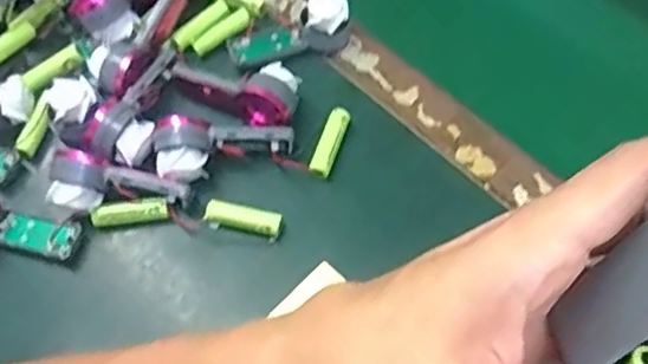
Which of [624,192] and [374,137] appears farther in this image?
[374,137]

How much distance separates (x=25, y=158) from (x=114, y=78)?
86 mm

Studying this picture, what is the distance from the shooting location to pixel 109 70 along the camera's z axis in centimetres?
47.7

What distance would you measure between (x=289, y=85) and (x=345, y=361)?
11.70 inches

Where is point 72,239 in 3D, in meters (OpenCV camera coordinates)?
(-0.162, 0.037, 0.444)

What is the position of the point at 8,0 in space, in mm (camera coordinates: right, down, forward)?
(-226, -130, 493)

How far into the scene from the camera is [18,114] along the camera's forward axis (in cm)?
48.3

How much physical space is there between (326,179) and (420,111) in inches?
3.38

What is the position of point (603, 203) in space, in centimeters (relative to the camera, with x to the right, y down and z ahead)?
(7.9, 0.6, 19.5)

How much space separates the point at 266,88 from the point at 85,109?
0.124m

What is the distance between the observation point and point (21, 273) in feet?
1.483

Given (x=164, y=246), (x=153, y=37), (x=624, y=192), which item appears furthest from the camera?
(x=153, y=37)

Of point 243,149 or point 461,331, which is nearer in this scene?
point 461,331

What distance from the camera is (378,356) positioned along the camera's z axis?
202mm

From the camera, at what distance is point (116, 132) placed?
453 mm

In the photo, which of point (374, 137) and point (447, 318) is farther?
point (374, 137)

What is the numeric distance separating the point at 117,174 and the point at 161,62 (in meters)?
0.091

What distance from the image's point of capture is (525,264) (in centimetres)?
19.5

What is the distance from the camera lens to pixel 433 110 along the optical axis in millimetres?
495

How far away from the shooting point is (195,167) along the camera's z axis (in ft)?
1.481

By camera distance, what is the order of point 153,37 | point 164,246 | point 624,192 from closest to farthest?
point 624,192, point 164,246, point 153,37

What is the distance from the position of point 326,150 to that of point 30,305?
0.716 feet

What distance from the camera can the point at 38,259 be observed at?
449 mm
